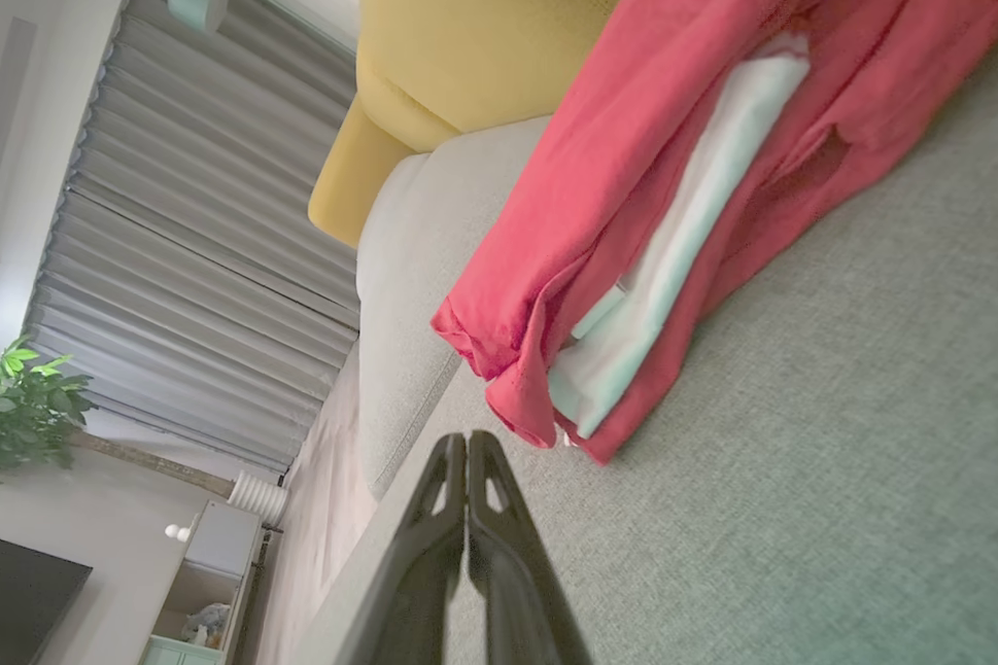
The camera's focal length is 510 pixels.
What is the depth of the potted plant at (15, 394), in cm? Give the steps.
True span: about 65.6 cm
Opposite edges: (5, 351), (31, 460)
Apparent span = sqrt((31 - 5)^2 + (460 - 351)^2) = 112 px
Distance from the camera = focal length * true span / apparent span = 510 * 65.6 / 112 = 298.7 cm
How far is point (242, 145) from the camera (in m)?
3.13
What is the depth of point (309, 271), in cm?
351.8
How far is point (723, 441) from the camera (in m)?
0.16
